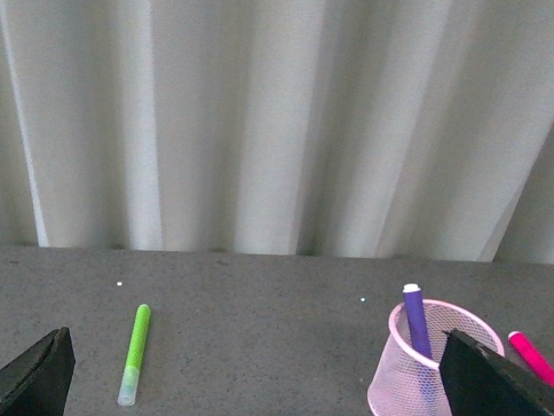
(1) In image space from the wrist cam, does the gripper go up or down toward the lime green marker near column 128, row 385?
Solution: down
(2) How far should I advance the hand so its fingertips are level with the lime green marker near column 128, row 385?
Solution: 232 mm
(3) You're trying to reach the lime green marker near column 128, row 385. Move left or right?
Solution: left
